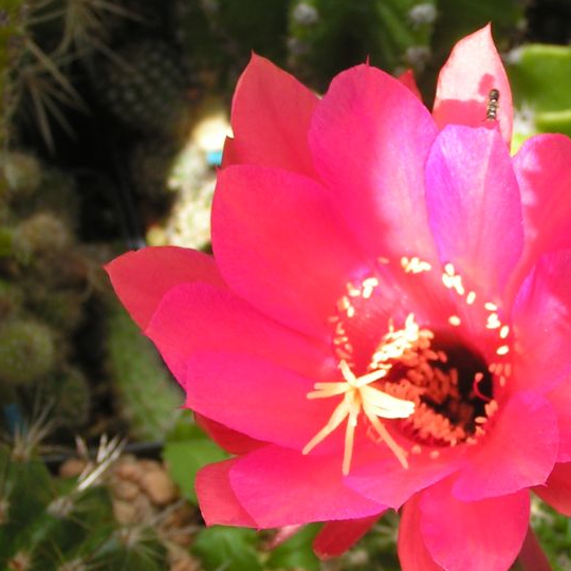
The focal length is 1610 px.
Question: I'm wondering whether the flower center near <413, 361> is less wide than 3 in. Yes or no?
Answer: Yes

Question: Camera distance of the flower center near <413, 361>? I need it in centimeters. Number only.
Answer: 27

